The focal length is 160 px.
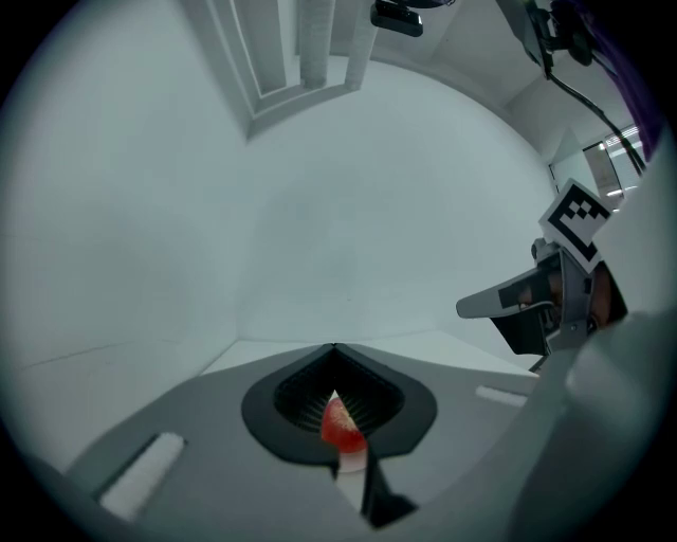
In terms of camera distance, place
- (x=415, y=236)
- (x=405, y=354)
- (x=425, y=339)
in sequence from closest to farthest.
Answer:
(x=405, y=354) < (x=425, y=339) < (x=415, y=236)

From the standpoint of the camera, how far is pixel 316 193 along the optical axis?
55.5cm

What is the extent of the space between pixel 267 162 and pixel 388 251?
59.8cm

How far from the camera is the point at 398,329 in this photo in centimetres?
57.8

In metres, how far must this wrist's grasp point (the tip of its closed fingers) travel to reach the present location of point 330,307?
0.45

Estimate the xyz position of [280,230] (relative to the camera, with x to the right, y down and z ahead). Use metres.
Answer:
(-0.205, -0.139, 0.541)

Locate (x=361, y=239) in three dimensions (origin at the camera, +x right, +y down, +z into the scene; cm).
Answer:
(8.3, -10.7, 56.7)

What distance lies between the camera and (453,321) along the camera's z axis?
0.60 metres

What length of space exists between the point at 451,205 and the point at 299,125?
0.77 m

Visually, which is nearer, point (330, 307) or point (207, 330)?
point (207, 330)

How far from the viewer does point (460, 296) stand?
610 millimetres

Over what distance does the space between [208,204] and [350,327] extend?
615 millimetres

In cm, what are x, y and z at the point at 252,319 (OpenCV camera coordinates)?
(-31.3, 18.2, 52.5)

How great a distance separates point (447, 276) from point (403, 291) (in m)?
0.23

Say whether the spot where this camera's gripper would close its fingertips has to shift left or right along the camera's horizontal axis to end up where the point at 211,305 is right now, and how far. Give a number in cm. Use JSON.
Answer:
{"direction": "left", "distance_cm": 38.2}

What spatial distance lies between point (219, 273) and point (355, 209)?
520mm

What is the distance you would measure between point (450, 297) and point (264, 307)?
0.75 m

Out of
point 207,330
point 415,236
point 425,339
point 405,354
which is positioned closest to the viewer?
point 207,330

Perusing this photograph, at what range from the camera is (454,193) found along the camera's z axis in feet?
2.03

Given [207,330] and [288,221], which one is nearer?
[207,330]

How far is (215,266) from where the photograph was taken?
421mm

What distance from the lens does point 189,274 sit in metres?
0.31

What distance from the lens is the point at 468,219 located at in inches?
24.53

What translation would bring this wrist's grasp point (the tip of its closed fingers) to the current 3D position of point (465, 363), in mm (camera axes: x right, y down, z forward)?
(352, 213, 230)

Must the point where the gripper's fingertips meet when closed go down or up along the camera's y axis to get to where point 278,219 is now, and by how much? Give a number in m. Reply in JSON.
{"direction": "up", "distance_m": 0.233}

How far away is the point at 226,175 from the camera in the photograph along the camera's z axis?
443mm
